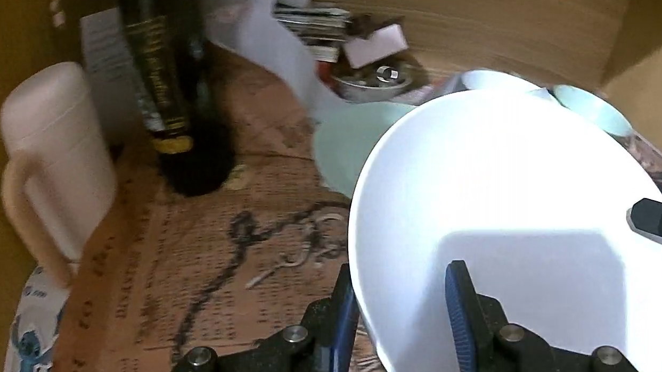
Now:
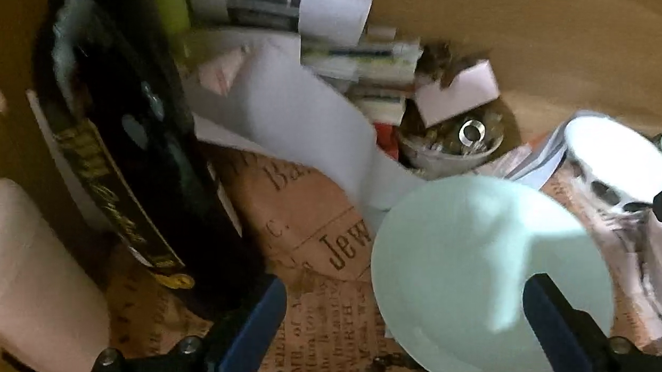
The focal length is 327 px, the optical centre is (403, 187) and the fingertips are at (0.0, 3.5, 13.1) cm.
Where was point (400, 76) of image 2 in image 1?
[336, 30]
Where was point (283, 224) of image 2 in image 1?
[253, 117]
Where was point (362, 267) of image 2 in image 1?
[305, 149]
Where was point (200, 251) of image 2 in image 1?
[200, 120]
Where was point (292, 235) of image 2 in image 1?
[258, 124]
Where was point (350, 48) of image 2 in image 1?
[301, 10]
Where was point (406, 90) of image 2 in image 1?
[340, 39]
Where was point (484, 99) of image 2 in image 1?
[396, 49]
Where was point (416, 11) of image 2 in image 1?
out of view
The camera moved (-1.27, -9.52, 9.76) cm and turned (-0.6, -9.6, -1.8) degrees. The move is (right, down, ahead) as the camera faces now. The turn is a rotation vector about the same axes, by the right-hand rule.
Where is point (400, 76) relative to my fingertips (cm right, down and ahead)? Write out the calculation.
In image 1: (336, 30)
Lens distortion: too large to triangulate
Depth by eye: about 20.5 cm
Right of the camera: about -0.2 cm
Down from the camera: about -7.2 cm
From the fingertips = (right, down, depth) - fingertips = (-0.2, -7.2, 20.5) - (0.0, 3.5, 13.1) = (-0.2, -10.7, 7.4) cm
Would closing now pinch that exact spot? no
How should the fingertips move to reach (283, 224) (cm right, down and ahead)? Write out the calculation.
In image 1: (253, 117)
Lens distortion: too large to triangulate
Depth by eye: about 19.7 cm
Right of the camera: about -7.6 cm
Down from the camera: about 2.4 cm
From the fingertips = (right, down, depth) - fingertips = (-7.6, 2.4, 19.7) - (0.0, 3.5, 13.1) = (-7.6, -1.1, 6.6) cm
Would closing now pinch that exact spot? no
